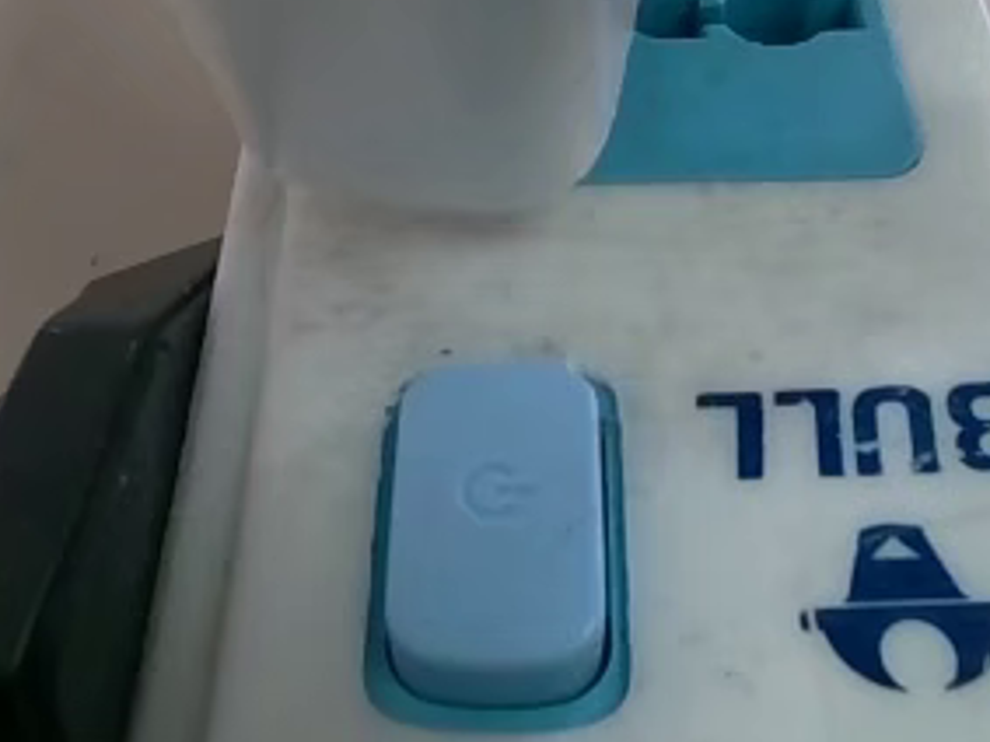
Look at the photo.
Query: Please tell me the depth of the power strip as seen from the camera. Report lengths in cm. Number only.
Result: 8.8
Query: Tell me the actual length of the blue rocker switch. Report lengths in cm. Number only.
Result: 1.9
Query: Guess how far the blue rocker switch is from the lens. Report lengths in cm. Number only.
Result: 7.4
